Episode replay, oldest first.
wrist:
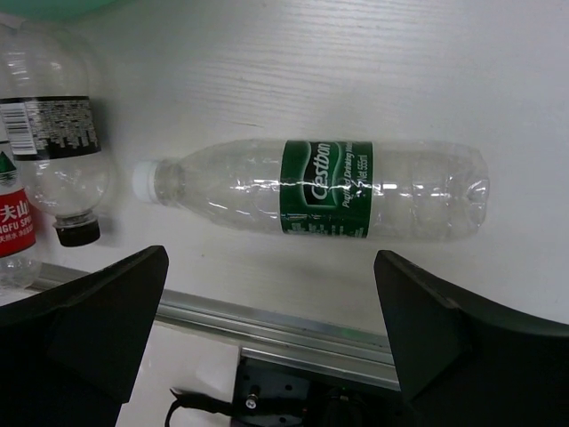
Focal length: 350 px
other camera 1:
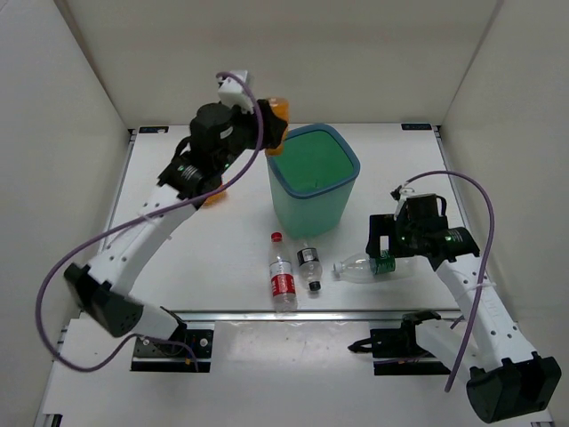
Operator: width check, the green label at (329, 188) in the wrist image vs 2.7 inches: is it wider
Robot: no
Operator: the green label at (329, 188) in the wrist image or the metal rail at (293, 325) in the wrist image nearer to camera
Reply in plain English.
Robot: The green label is closest.
